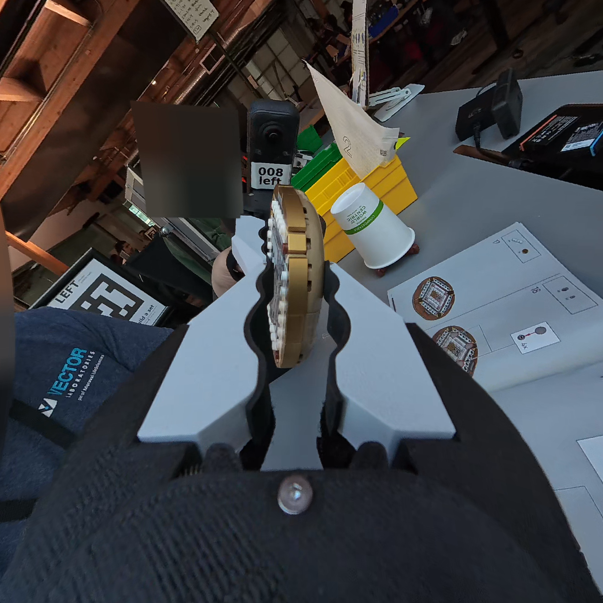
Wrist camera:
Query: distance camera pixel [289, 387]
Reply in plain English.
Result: It's roughly 45.4cm from the lens.
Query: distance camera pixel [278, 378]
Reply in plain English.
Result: It's roughly 48.8cm from the lens.
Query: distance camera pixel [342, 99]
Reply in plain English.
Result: It's roughly 48.4cm from the lens.
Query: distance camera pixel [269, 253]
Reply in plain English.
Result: It's roughly 16.7cm from the lens.
